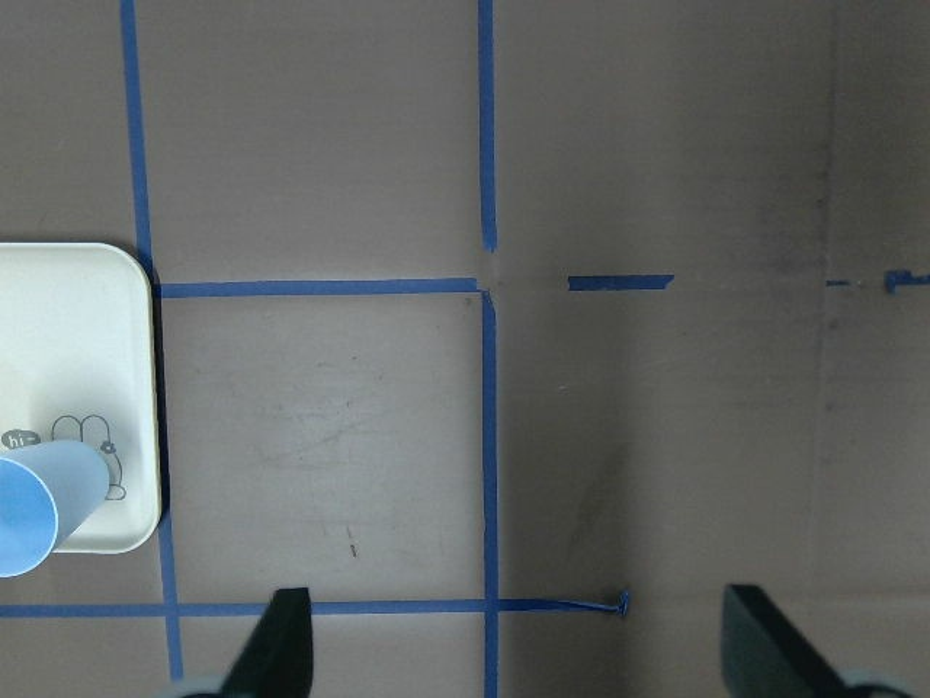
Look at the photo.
Q: lateral offset of the cup at (55, 480) from the end effector's fingertips. Round it. Reply in plain English. Something like 27cm to the left.
what's the forward distance to the cup at (55, 480) from the fingertips along the tool axis
Round it. Reply in plain English. Around 26cm forward.
